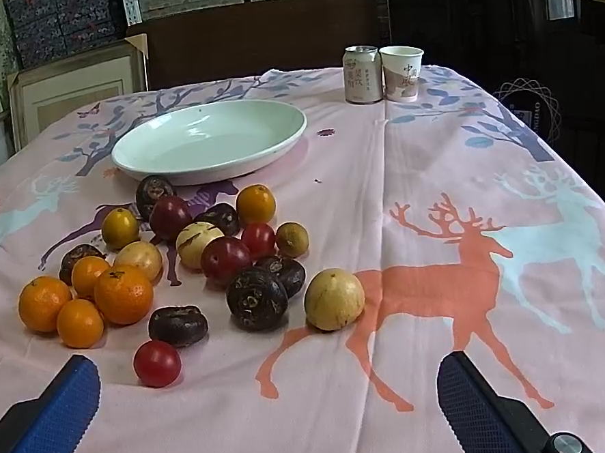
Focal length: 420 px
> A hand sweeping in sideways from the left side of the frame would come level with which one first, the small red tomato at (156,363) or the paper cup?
the small red tomato
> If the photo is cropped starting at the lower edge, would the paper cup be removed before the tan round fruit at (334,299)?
no
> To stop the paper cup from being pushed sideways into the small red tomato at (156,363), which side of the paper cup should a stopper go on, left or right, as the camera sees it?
left
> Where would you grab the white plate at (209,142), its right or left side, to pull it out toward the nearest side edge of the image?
left
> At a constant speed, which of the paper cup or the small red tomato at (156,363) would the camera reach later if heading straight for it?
the paper cup
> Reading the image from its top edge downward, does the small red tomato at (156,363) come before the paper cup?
no
